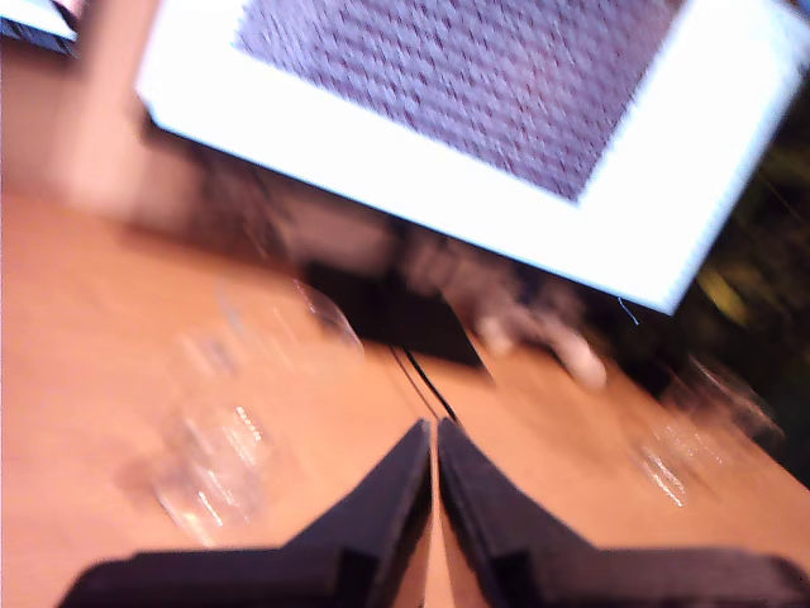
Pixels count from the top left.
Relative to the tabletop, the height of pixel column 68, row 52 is 12 centimetres.
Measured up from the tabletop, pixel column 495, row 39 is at 27 centimetres.
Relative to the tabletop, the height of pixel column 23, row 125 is 5 centimetres.
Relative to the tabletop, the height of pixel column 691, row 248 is 19 centimetres.
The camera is 23 centimetres above the tabletop.
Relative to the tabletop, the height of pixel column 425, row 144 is 18 centimetres.
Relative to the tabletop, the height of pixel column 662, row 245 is 18 centimetres.
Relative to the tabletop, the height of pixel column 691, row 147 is 28 centimetres.
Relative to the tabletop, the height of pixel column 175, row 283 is 0 centimetres.
